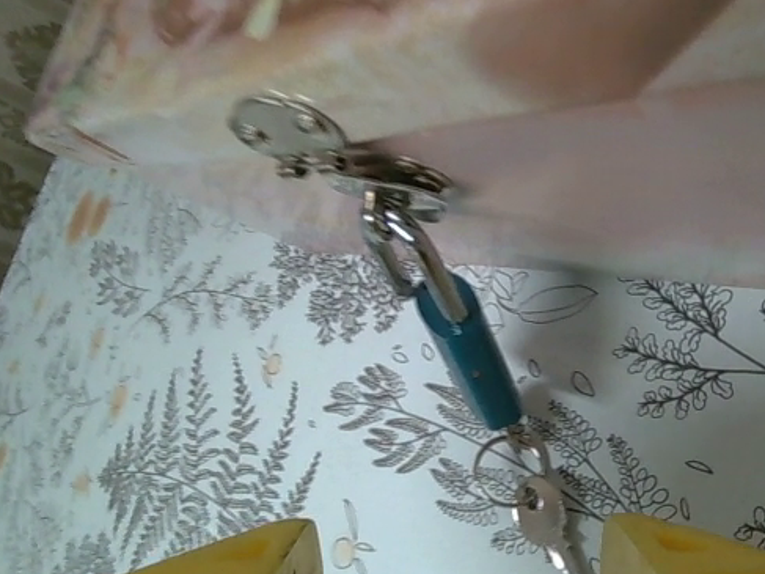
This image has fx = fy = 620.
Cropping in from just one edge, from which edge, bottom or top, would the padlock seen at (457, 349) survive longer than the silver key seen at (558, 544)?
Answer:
bottom
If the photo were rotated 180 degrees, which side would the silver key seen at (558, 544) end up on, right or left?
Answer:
left
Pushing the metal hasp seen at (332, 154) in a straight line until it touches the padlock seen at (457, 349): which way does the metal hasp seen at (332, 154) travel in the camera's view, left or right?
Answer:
right
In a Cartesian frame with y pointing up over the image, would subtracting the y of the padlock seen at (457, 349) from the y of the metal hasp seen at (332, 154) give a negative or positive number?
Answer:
positive
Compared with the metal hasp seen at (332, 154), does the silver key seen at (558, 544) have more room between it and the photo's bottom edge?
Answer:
no
